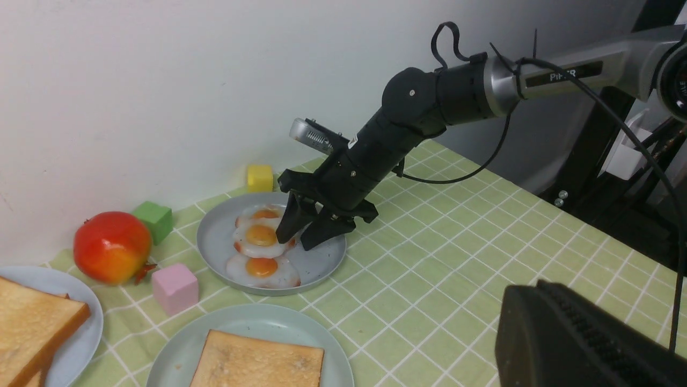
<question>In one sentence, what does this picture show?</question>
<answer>A black robot arm with a gripper reaches over a grey plate of fried eggs on a green gridded surface, with plates of toast, a red fruit and small coloured blocks nearby.</answer>
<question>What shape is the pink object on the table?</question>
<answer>A cube</answer>
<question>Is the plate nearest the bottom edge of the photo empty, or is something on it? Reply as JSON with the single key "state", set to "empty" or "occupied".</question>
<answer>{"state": "occupied"}</answer>
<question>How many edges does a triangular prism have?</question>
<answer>Nine edges</answer>
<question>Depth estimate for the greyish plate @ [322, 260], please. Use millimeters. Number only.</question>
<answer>614</answer>
